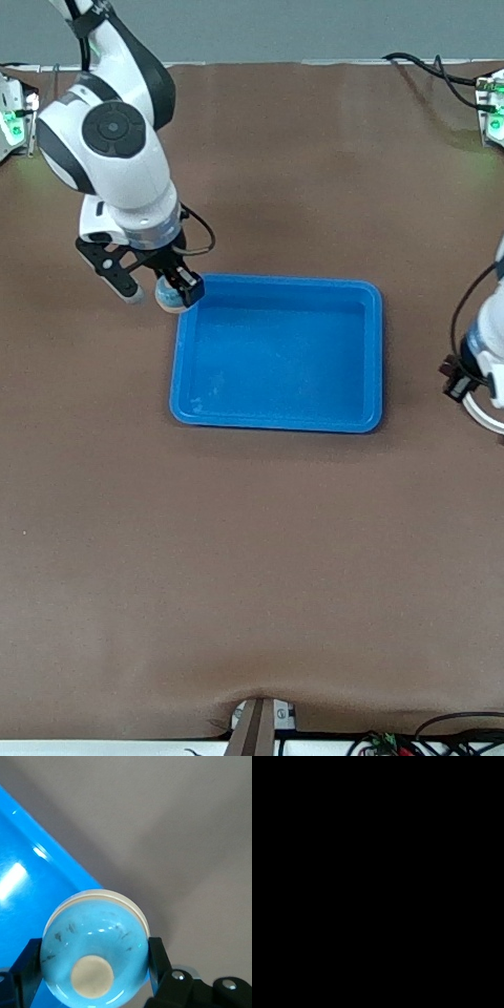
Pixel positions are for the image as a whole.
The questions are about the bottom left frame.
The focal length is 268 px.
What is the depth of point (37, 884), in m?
0.253
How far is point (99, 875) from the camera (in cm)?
25.4
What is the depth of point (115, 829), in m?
0.247
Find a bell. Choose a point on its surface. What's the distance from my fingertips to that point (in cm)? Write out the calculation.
Where the fingertips would meet: at (94, 949), depth ≈ 16.4 cm
Bell: at (97, 944), depth ≈ 12.7 cm
Ahead = object depth - fingertip depth = 12.7 - 16.4 = -3.7 cm
Right of the fingertips ≈ 0.4 cm
Down from the fingertips ≈ -1.6 cm
Distance = √(ahead² + right² + down²) = √((-3.7)² + 0.4² + (-1.6)²) = 4.1 cm
